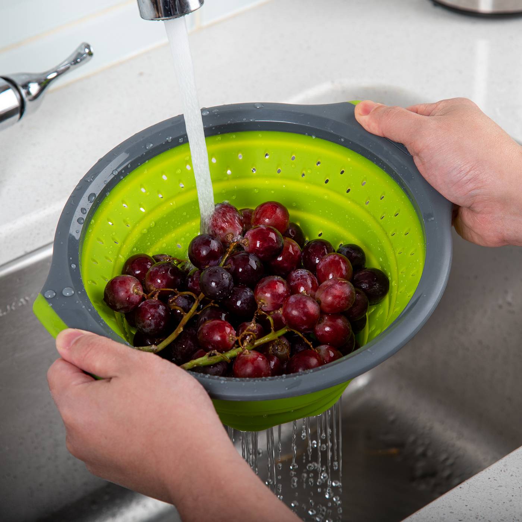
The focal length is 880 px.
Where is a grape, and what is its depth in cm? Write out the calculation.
Location: (226, 223)
Endpoints: (223, 203), (229, 244)
Span in pixels = √((229 - 223)² + (244 - 203)²) = 41 px
True span ≈ 2.6 cm
Depth = focal length × true span / span in pixels = 880 × 2.6 / 41 = 55.8 cm
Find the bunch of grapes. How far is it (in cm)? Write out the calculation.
Location: (250, 297)
Endpoints: (106, 301), (387, 291)
Span in pixels = √((387 - 106)² + (301 - 291)²) = 281 px
True span ≈ 17.0 cm
Depth = focal length × true span / span in pixels = 880 × 17.0 / 281 = 53.2 cm
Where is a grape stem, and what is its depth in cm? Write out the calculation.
Location: (233, 351)
Endpoints: (183, 368), (288, 330)
Span in pixels = √((288 - 183)² + (368 - 330)²) = 112 px
True span ≈ 6.2 cm
Depth = focal length × true span / span in pixels = 880 × 6.2 / 112 = 48.7 cm
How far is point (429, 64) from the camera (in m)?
0.715
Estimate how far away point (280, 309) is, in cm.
52.5
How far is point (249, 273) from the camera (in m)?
0.534
